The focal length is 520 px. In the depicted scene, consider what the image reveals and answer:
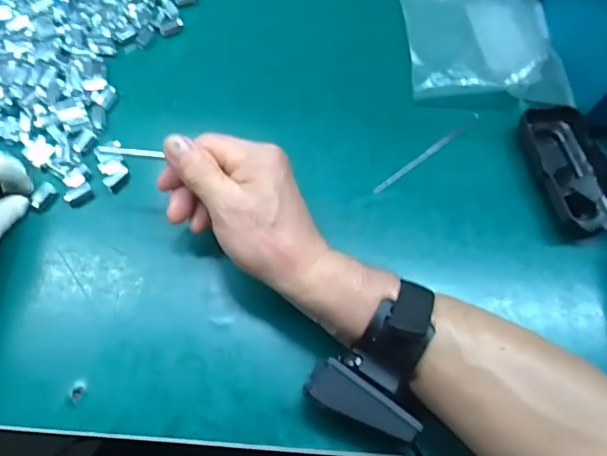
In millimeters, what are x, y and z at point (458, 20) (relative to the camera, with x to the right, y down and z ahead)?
(149, -199, 491)

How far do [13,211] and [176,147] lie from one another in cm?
14.8

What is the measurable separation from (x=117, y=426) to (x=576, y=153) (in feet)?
1.35

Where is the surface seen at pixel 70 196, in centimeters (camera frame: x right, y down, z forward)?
(-18.3, -2.5, 39.3)

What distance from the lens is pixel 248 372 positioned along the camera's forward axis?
37.1 centimetres

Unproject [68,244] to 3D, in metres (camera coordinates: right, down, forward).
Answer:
(-0.180, 0.012, 0.387)

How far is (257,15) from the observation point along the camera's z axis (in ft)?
1.63

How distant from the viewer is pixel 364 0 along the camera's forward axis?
0.51 metres

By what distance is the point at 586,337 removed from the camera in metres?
0.40

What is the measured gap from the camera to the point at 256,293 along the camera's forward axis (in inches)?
15.32

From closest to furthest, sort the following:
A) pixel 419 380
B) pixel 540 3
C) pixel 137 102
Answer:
pixel 419 380 < pixel 137 102 < pixel 540 3

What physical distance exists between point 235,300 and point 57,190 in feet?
0.55

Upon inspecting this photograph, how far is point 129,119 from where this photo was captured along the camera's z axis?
42.9 cm

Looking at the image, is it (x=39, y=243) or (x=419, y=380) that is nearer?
(x=419, y=380)

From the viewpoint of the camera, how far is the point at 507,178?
1.466 feet

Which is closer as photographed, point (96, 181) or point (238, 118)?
point (96, 181)

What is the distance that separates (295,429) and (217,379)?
6.2 centimetres

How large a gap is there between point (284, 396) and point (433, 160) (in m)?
0.22

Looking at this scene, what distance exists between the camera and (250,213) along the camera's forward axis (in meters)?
0.32

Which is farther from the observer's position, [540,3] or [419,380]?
[540,3]

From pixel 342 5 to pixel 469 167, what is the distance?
0.21m

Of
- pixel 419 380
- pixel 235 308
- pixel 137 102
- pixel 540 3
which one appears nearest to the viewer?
pixel 419 380

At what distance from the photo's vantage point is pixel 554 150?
1.515 ft
